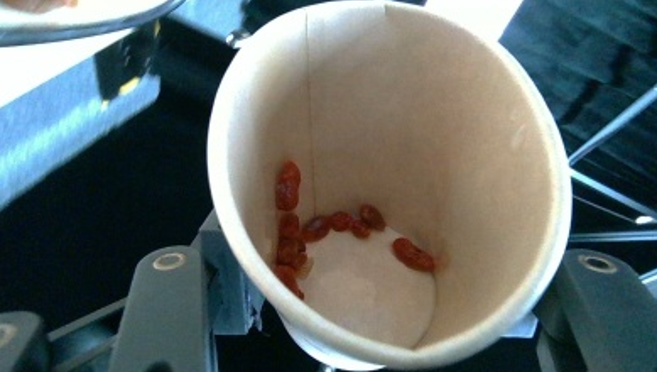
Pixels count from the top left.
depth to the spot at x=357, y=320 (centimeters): 11.9
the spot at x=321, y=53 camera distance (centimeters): 9.3
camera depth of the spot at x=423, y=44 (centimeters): 9.1
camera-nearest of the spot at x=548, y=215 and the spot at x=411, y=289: spot at x=548, y=215
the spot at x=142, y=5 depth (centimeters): 11.7
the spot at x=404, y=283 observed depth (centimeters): 12.9
